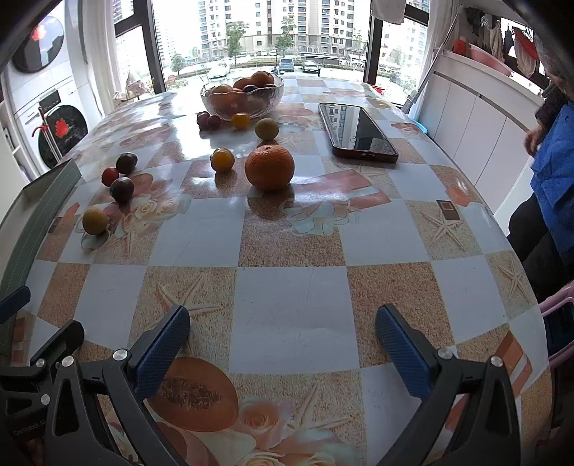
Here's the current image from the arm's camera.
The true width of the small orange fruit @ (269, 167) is 4 centimetres.
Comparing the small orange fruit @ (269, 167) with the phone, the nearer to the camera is the small orange fruit.
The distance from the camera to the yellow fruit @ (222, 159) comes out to 18 centimetres.
